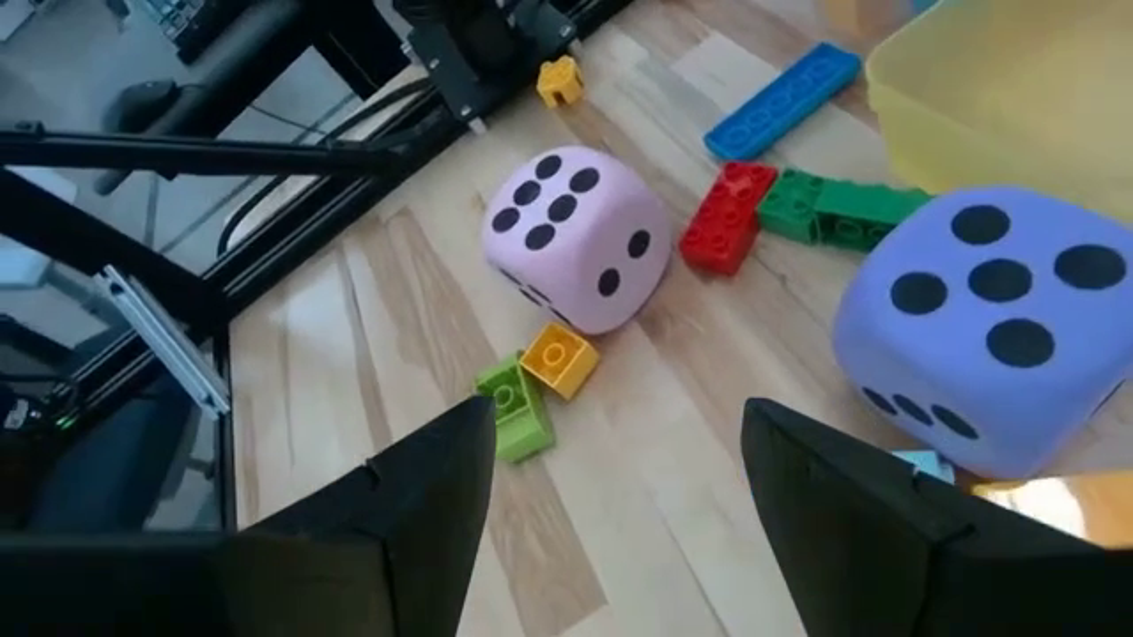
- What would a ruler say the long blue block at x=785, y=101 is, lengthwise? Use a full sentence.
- The span of the long blue block at x=785, y=101 along its longest direction is 0.102 m.
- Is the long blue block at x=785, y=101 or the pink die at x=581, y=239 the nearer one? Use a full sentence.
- The long blue block at x=785, y=101 and the pink die at x=581, y=239 differ in depth, and the closer of them is the pink die.
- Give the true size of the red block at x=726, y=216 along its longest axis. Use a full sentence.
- In real life, the red block at x=726, y=216 is about 0.069 m long.
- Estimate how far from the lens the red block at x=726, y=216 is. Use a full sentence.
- The red block at x=726, y=216 has a depth from the camera of 0.321 m.
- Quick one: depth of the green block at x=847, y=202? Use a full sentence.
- Along the camera's viewing axis, the green block at x=847, y=202 is 0.281 m out.
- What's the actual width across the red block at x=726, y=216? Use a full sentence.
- Edge to edge, the red block at x=726, y=216 spans 0.036 m.
